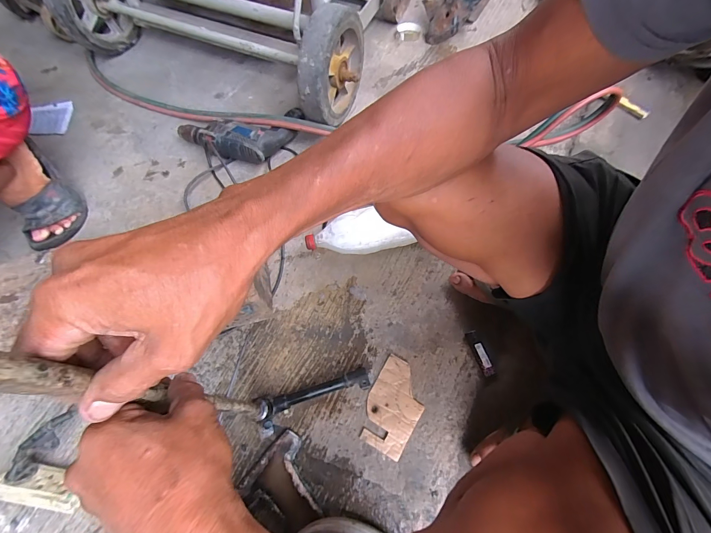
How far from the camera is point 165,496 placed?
0.560ft

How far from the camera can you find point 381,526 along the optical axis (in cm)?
48.6

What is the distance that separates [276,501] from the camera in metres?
0.497

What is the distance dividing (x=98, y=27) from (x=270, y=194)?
47.21 inches

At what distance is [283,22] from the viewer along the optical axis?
0.775 m

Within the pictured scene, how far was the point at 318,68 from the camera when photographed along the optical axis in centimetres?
63.5

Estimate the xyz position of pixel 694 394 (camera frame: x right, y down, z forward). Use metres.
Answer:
(0.242, 0.091, 0.228)

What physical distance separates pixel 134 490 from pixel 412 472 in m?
0.450

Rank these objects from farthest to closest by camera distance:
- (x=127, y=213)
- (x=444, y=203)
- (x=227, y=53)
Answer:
1. (x=227, y=53)
2. (x=127, y=213)
3. (x=444, y=203)

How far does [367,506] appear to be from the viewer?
1.633 feet

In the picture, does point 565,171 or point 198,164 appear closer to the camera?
point 565,171

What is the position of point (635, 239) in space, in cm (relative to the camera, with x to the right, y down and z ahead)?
(21.5, -2.0, 24.5)

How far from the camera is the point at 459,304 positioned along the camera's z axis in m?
0.621

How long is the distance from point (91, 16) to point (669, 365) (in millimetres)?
1395

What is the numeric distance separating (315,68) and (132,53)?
29.22 inches

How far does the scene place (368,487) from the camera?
508mm

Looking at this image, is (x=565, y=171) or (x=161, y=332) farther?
(x=565, y=171)

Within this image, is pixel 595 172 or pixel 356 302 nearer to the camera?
pixel 595 172

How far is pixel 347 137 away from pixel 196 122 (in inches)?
30.99

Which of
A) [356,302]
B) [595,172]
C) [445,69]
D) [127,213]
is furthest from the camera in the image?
[127,213]

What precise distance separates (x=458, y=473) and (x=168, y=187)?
2.780 ft

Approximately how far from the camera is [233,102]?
2.892 feet

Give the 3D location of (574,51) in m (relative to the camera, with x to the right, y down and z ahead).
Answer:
(0.137, -0.135, 0.200)
